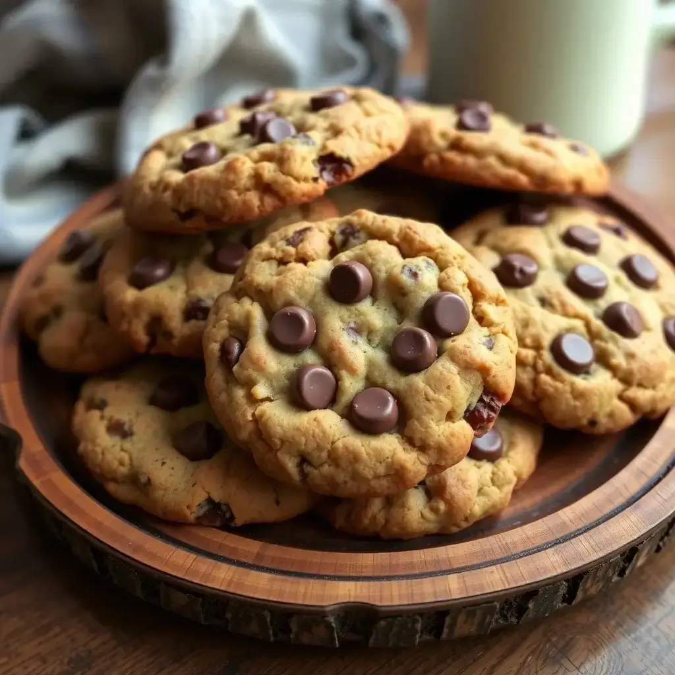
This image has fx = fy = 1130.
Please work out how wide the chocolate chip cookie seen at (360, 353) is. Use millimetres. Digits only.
76

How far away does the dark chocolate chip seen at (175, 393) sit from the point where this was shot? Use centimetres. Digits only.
31.1

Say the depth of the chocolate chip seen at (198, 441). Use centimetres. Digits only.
29.8

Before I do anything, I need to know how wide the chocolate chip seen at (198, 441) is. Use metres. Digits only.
0.013

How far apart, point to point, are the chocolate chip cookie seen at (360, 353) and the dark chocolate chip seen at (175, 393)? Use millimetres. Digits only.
58

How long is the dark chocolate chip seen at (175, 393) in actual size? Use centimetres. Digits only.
1.4

